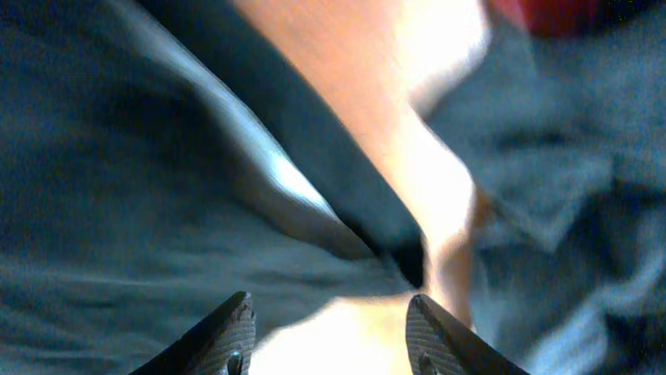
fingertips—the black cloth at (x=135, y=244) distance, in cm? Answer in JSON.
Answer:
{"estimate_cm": 10.7}
